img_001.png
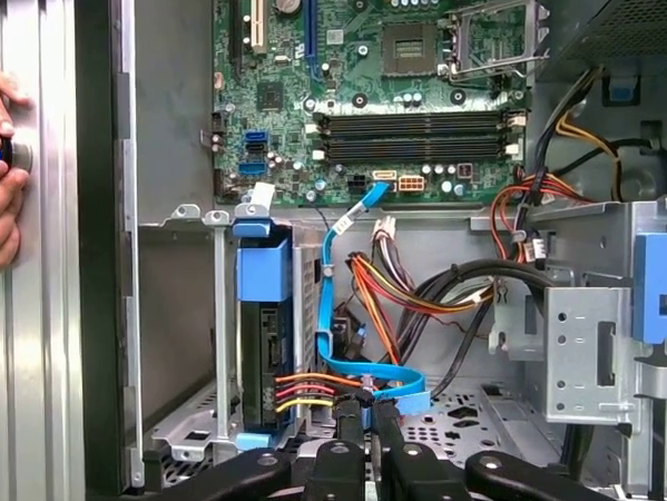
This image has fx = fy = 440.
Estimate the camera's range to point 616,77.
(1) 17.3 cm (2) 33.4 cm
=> (2)
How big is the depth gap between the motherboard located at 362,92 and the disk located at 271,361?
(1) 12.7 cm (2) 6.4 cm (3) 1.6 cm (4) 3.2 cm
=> (1)
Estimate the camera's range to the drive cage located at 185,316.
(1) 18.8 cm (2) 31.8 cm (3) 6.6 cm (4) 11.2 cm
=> (2)
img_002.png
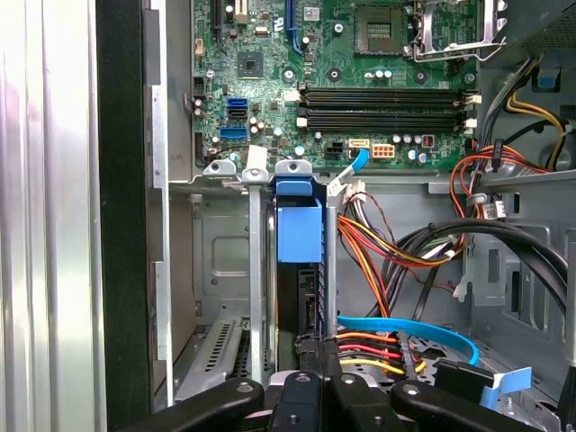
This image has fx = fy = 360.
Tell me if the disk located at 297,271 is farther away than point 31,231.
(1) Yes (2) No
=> (2)
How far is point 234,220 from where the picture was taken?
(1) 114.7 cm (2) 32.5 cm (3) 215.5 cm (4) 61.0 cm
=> (2)
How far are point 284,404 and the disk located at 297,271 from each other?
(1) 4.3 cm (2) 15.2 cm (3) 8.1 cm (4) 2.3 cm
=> (3)
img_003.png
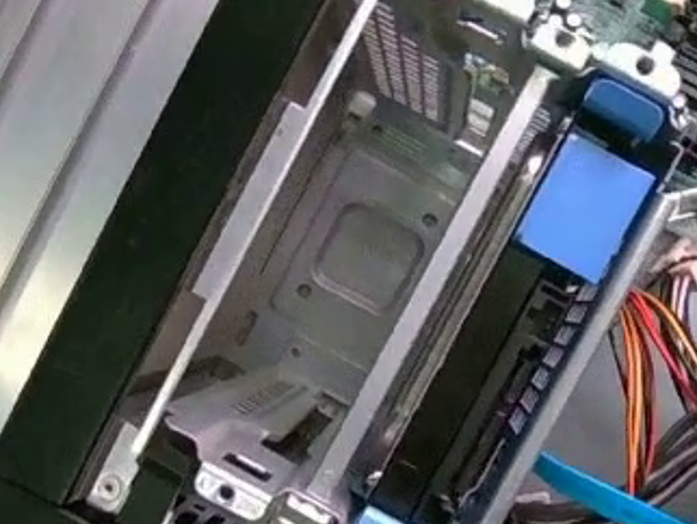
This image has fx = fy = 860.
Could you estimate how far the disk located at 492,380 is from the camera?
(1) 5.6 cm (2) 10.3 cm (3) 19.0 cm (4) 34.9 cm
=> (3)
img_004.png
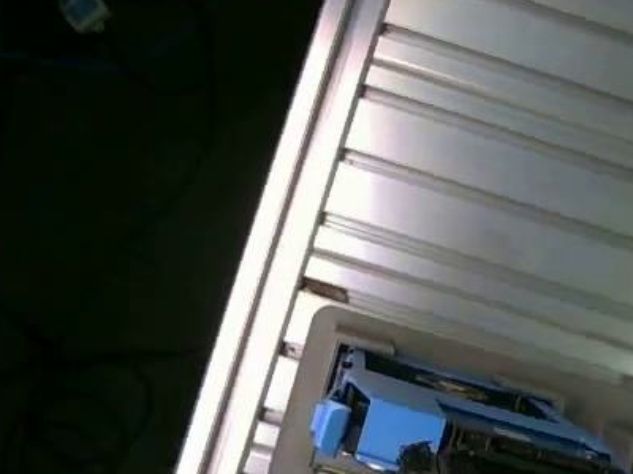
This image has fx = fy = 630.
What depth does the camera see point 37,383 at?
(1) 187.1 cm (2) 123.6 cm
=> (2)
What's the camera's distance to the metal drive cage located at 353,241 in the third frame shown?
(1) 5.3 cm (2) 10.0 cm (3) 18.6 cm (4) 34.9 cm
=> (4)
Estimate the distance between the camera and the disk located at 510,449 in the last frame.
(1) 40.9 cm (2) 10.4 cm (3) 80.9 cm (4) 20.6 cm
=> (4)
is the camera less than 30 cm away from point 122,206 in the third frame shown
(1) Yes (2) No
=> (1)
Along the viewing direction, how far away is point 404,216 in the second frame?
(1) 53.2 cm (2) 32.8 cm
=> (2)
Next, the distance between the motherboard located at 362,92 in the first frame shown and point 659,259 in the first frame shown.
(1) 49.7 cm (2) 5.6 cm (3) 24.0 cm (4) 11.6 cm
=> (3)
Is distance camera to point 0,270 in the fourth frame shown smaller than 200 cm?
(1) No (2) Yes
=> (2)
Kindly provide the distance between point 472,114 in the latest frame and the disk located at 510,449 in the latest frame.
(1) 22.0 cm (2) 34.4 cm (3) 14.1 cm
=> (1)
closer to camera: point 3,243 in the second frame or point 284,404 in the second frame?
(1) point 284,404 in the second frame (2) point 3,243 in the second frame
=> (1)
